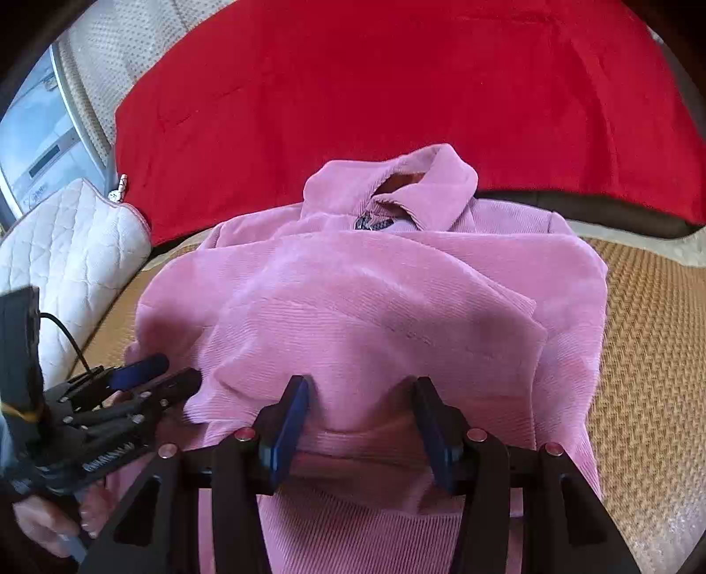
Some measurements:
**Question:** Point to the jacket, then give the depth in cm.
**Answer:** column 375, row 300, 12.6cm

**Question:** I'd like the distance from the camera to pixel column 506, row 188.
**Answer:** 24.6cm

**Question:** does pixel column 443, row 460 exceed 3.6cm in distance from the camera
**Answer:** Yes

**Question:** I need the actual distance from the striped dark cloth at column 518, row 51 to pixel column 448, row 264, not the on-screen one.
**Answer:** Not found

